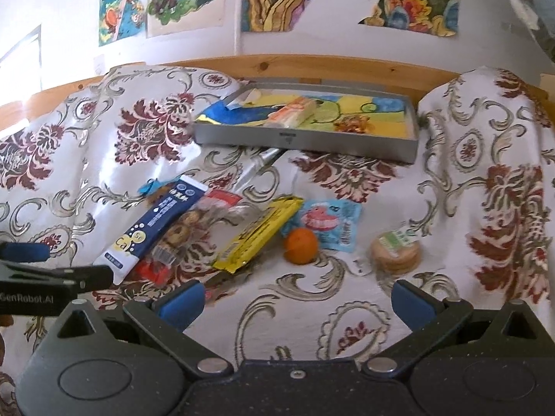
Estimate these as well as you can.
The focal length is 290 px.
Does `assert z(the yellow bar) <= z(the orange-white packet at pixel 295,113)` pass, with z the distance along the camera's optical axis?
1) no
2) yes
2

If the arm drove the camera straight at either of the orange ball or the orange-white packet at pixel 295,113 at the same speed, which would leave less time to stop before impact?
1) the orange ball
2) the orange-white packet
1

